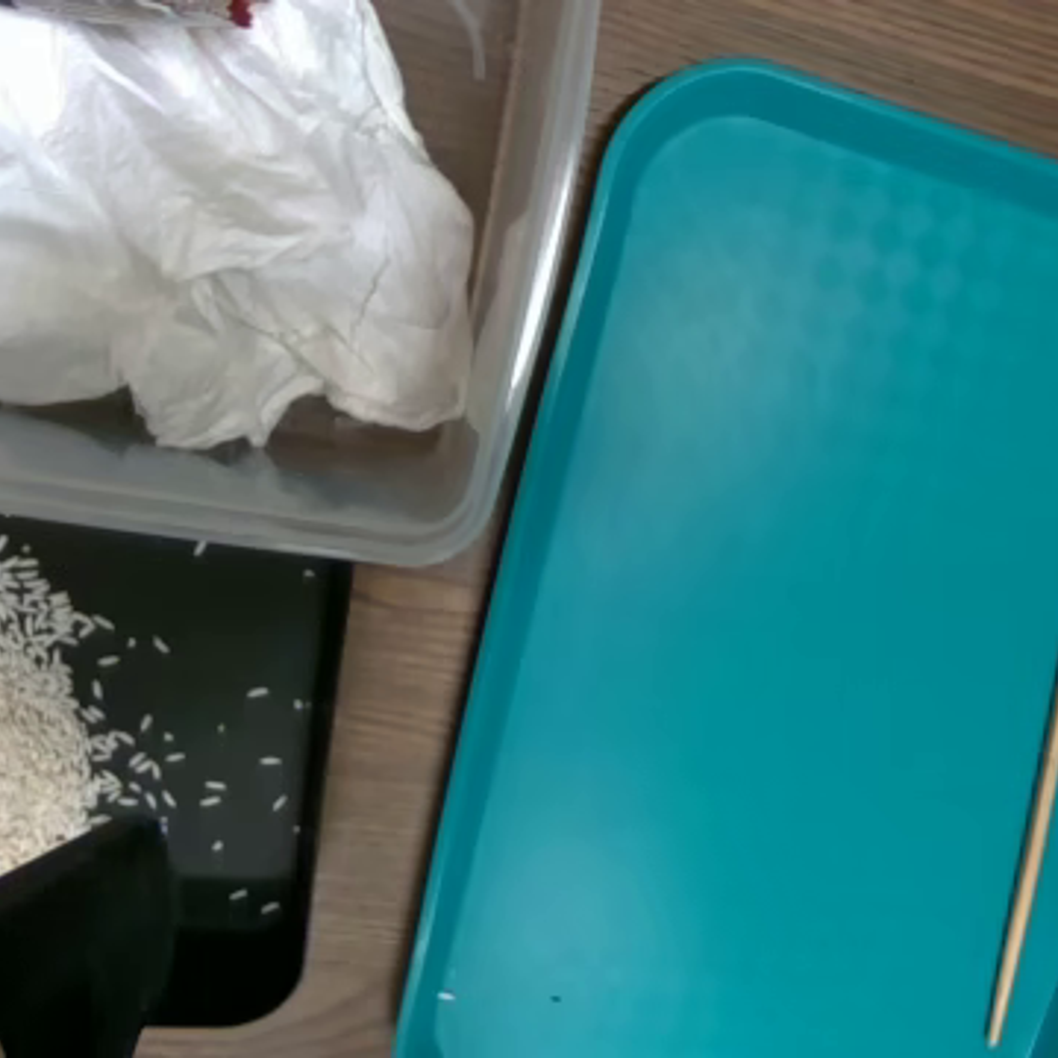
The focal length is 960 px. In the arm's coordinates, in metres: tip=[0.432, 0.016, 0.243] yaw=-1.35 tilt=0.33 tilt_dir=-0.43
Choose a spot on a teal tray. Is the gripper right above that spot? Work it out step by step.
Teal tray: at (921, 351)
Spot straight below the gripper: (485, 493)
Error right in the image ≈ 0.159 m
Error up in the image ≈ 0.050 m
Image right, in the arm's axes = (cos(yaw), sin(yaw)) = (cos(-1.35), sin(-1.35)) = (0.219, -0.976)
Image up, in the arm's axes = (-sin(yaw), cos(yaw)) = (0.976, 0.219)
Move = error right * image right + error up * image up = 0.159 * (0.219, -0.976) + 0.050 * (0.976, 0.219) = (0.084, -0.144) m
Target = tip + move = (0.432, 0.016) + (0.084, -0.144) = (0.516, -0.128) m
Length of the move = sqrt(0.084^2 + (-0.144)^2) = 0.167 m
Lined up (within 0.02 m)? 0.167 >= 0.02, so no
